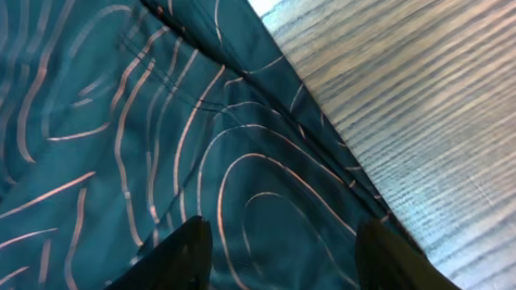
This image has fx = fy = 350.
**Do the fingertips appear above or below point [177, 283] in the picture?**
The fingertips appear above point [177, 283] in the picture.

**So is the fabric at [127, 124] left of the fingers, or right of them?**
From what I can see, left.

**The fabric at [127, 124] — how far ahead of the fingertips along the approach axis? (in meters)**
0.070 m.

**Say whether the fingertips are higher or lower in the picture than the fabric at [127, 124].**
In the picture, the fingertips appear lower than the fabric at [127, 124].

